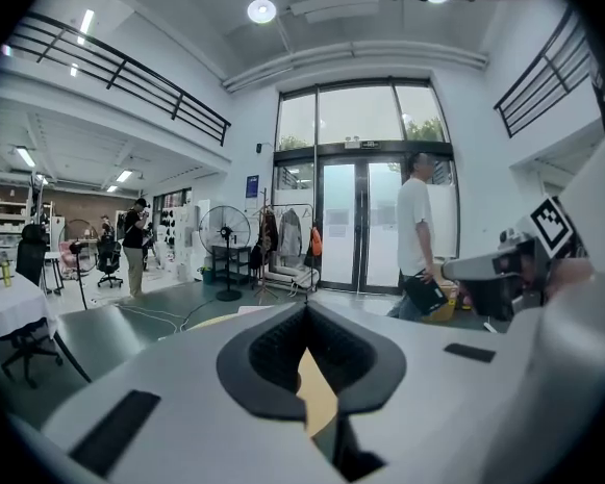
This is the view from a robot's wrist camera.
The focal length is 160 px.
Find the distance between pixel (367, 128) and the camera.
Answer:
234 centimetres
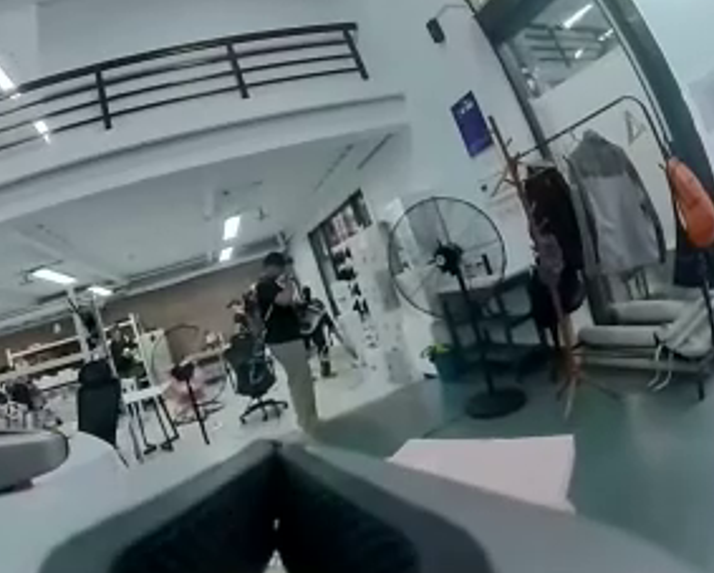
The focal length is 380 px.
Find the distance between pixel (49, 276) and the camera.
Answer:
370 centimetres
